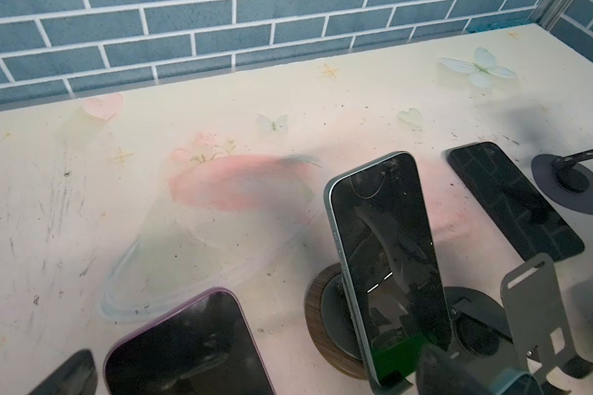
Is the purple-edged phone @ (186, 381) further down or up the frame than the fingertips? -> down
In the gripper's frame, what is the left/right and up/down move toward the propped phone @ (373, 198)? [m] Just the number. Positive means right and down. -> (0.082, 0.023)
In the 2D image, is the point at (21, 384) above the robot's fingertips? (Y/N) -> N
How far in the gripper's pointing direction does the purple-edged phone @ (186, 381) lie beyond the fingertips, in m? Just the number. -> 0.041
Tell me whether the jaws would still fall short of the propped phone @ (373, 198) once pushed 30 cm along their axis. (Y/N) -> N
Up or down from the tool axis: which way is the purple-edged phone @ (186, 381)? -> down
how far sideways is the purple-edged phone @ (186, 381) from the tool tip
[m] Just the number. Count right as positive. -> -0.032
